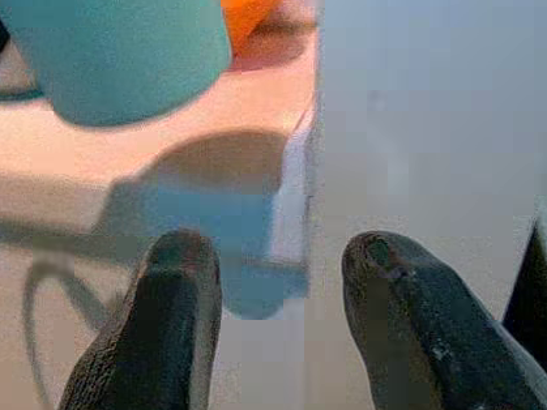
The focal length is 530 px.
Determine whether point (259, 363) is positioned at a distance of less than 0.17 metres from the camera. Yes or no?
no
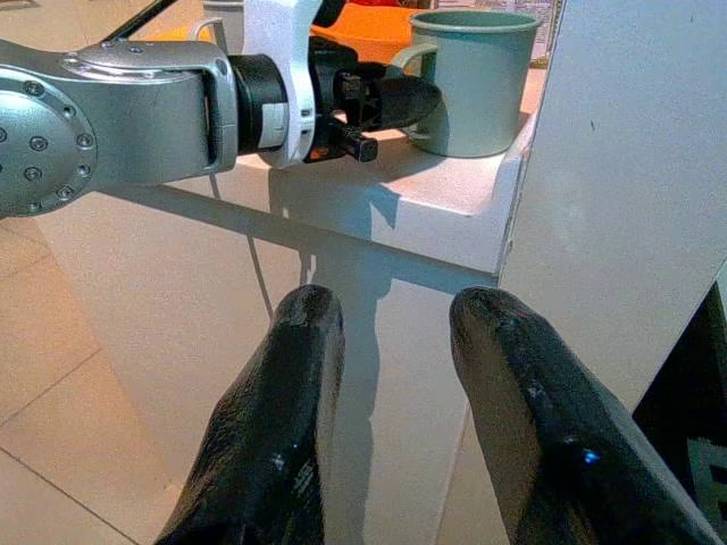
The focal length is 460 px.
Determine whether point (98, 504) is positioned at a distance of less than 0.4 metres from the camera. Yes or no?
no
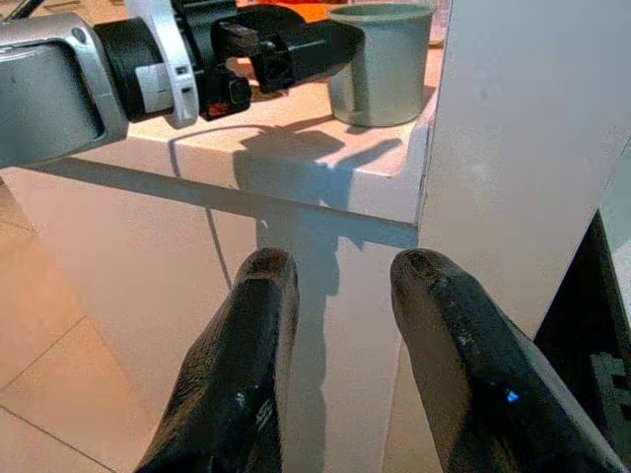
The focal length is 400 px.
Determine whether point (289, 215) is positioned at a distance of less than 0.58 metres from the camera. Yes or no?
yes
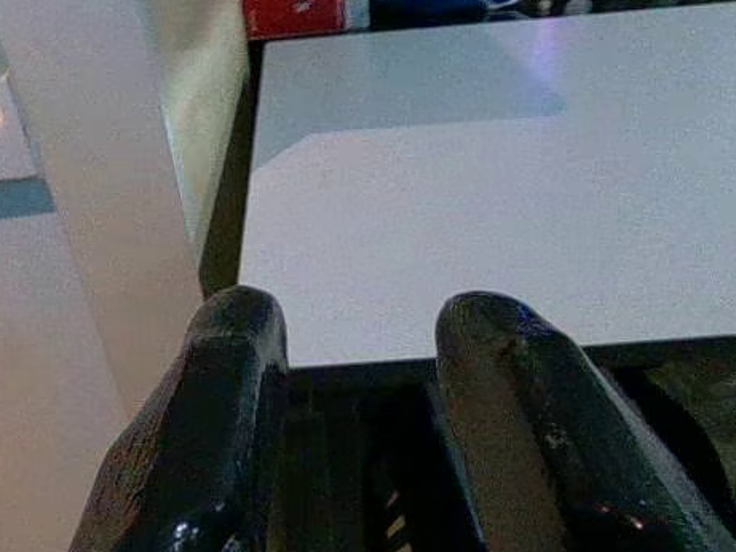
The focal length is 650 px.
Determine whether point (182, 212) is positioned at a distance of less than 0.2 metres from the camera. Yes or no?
no
